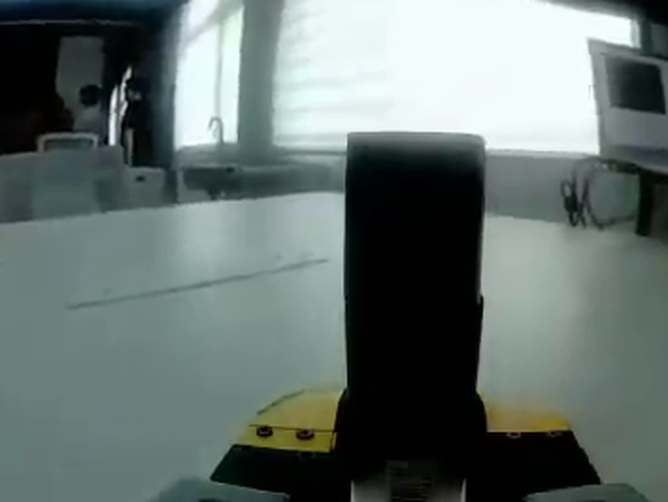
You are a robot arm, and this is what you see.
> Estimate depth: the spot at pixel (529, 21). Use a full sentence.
The range from the camera to the spot at pixel (529, 21) is 96.0 centimeters.
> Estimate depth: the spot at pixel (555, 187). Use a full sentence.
The range from the camera to the spot at pixel (555, 187) is 99.4 centimeters.
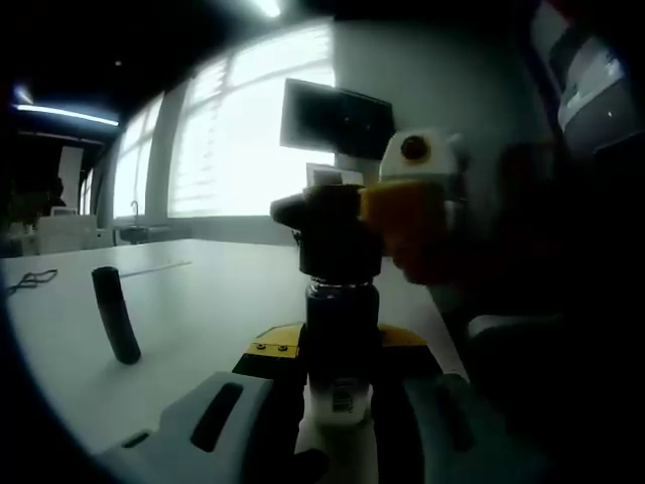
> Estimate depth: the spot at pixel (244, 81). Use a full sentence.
The range from the camera to the spot at pixel (244, 81) is 122.8 centimeters.
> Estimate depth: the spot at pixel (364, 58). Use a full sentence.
The range from the camera to the spot at pixel (364, 58) is 100.5 centimeters.
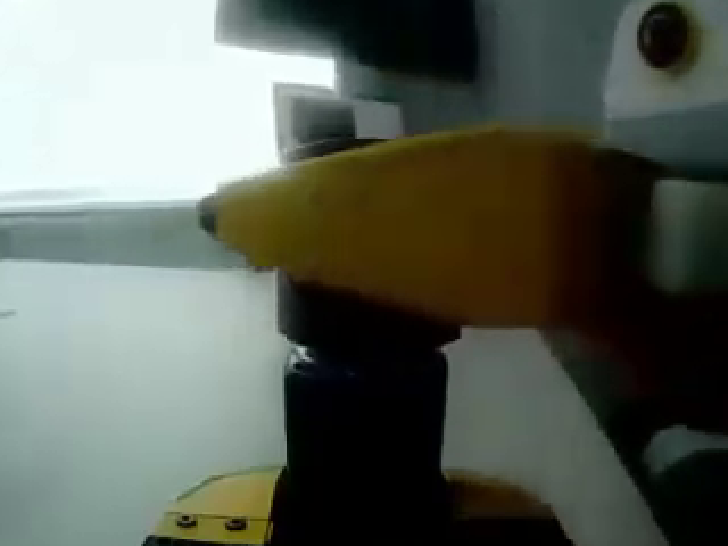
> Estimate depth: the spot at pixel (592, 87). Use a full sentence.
The range from the camera to the spot at pixel (592, 87) is 105.2 centimeters.
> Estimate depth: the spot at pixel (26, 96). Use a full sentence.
The range from the camera to the spot at pixel (26, 96) is 141.2 centimeters.
